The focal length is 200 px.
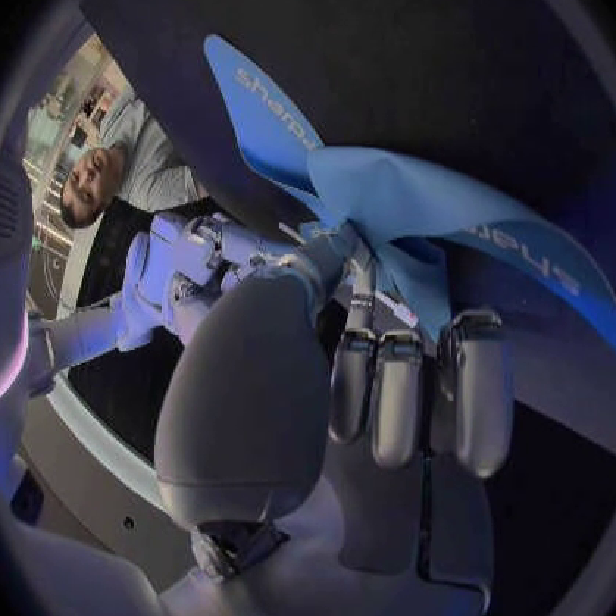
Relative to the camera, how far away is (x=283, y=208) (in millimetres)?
246

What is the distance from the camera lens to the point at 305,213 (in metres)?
0.220

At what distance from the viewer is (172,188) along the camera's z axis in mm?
619

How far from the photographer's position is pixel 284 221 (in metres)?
0.288

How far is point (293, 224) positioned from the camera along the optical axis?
0.909ft
